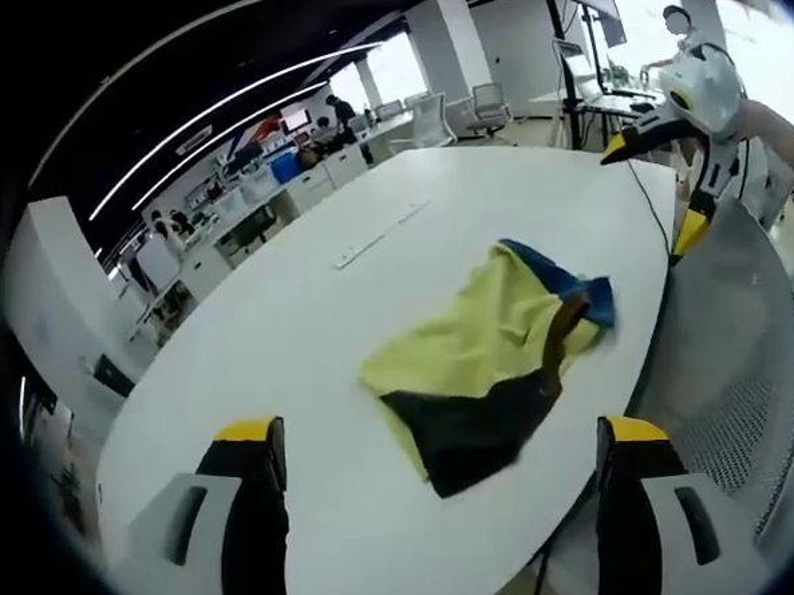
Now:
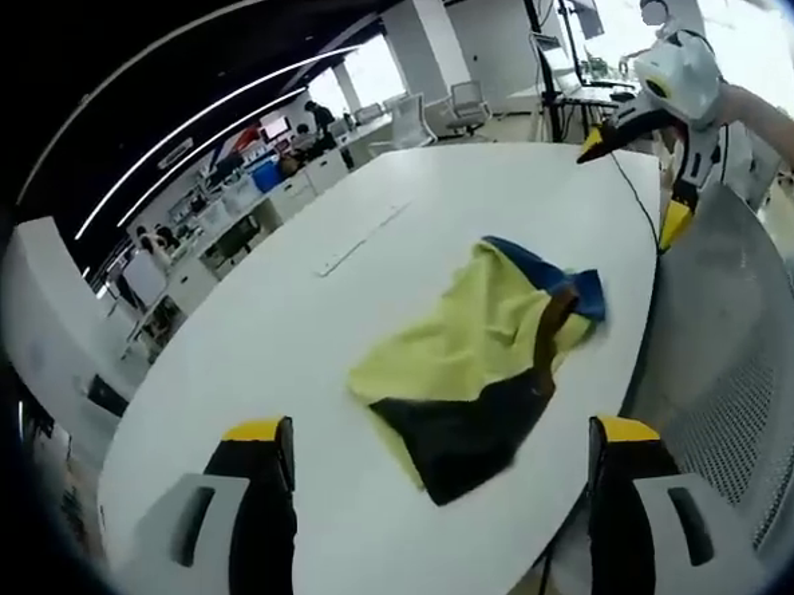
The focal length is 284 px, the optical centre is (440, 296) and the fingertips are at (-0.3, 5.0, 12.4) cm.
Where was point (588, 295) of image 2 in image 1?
[599, 301]
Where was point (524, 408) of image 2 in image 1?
[531, 407]
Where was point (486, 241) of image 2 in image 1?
[503, 244]
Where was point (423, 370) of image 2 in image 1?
[436, 365]
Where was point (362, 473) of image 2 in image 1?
[368, 463]
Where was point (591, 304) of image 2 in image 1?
[601, 311]
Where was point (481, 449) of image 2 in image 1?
[487, 445]
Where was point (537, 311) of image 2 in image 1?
[549, 314]
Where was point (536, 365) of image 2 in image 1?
[545, 366]
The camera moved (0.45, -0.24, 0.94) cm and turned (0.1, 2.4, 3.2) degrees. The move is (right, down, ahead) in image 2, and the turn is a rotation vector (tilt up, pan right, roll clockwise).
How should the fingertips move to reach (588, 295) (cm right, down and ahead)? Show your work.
Match in image 1: (599, 301)
Lens distortion: too large to triangulate
Depth ≈ 30.5 cm
Right of the camera ≈ 17.6 cm
Down from the camera ≈ -0.2 cm
Offset = (right, down, depth) - fingertips = (17.6, -0.2, 30.5) - (-0.3, 5.0, 12.4) = (17.9, -5.2, 18.1) cm
Would the fingertips close on that exact spot? no
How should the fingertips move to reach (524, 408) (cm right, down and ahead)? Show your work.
Match in image 1: (531, 407)
Lens distortion: small
With the camera's turn undone = (531, 407) rotated by (-0.1, -2.4, -3.2) degrees = (524, 401)
Shift in y = 401 - 408 = -7 px, too small to triangulate
Depth ≈ 25.3 cm
Right of the camera ≈ 8.1 cm
Down from the camera ≈ 10.8 cm
Offset = (right, down, depth) - fingertips = (8.1, 10.8, 25.3) - (-0.3, 5.0, 12.4) = (8.4, 5.8, 12.9) cm
Would the fingertips close on that exact spot? no
